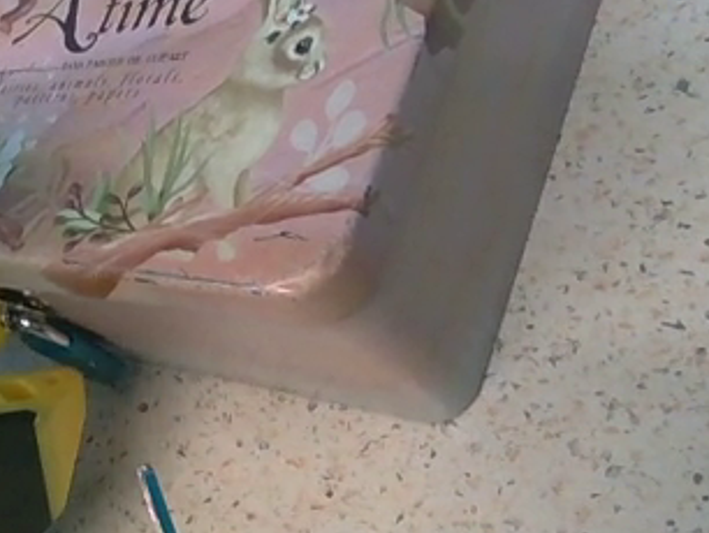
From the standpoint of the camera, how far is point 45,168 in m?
0.227

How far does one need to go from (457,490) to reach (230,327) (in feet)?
0.240

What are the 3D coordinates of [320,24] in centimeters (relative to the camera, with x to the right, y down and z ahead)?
(-0.8, -5.2, 20.4)

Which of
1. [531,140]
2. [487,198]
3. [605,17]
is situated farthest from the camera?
[605,17]

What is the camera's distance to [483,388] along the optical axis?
0.241m

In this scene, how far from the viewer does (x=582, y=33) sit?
0.271 meters

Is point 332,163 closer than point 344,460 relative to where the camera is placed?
Yes

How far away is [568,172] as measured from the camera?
10.25 inches

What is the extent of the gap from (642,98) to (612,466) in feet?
0.335

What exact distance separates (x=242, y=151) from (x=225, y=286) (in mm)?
31

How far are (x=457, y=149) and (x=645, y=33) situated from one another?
93 millimetres

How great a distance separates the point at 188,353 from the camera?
25.6 cm

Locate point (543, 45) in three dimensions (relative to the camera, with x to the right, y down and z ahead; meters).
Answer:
(0.046, -0.055, 0.244)

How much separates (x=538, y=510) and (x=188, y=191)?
112 millimetres

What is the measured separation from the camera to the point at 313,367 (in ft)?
0.735

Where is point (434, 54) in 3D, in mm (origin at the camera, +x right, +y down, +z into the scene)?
(16, -43, 194)

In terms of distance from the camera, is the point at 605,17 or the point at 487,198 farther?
the point at 605,17

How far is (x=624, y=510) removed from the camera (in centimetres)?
21.2

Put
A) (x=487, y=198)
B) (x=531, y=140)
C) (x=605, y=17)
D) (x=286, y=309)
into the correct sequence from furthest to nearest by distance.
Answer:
(x=605, y=17) > (x=531, y=140) > (x=487, y=198) > (x=286, y=309)

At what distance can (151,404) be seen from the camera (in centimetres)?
28.7

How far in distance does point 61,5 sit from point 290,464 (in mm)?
146

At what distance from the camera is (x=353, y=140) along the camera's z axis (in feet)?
0.610
